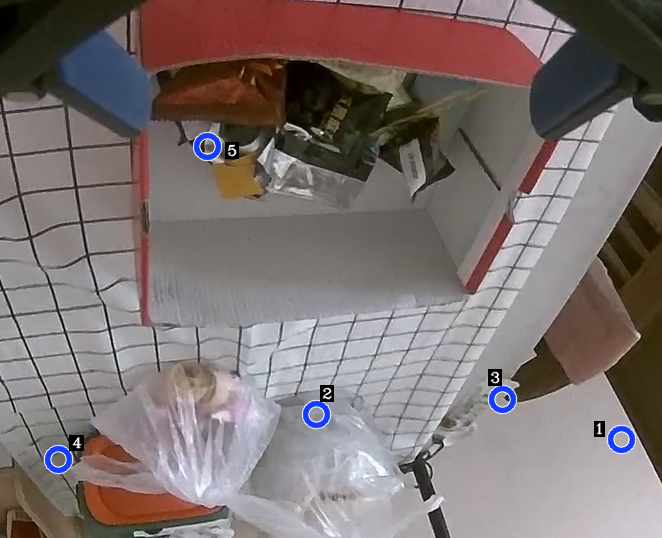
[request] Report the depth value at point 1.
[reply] About 126 cm.
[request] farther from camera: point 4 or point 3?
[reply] Point 3.
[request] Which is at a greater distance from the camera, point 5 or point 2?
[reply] Point 2.
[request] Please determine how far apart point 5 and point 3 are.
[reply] 79 cm
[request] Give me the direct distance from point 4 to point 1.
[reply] 121 cm
